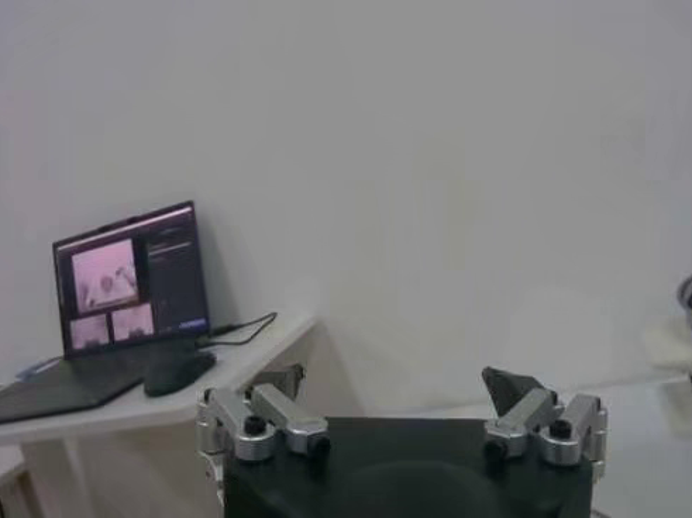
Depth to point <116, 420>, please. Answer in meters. 0.565
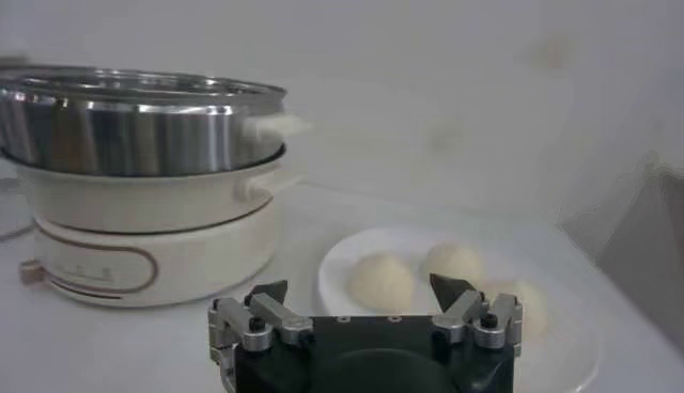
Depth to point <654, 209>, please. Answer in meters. 0.660
